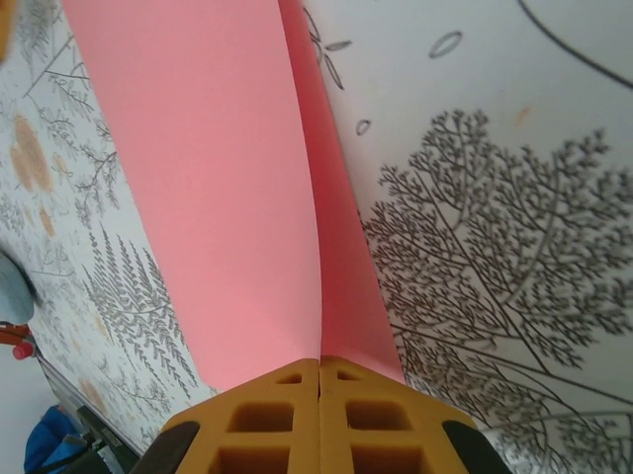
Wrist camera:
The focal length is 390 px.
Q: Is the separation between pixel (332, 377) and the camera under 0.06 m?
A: no
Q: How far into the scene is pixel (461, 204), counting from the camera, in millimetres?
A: 71 mm or so.
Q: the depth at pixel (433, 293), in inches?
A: It's roughly 3.2 in from the lens.
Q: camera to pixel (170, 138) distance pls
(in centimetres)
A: 12.4 cm.
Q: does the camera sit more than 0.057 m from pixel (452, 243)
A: yes
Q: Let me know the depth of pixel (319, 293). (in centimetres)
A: Looks like 10.1 cm.
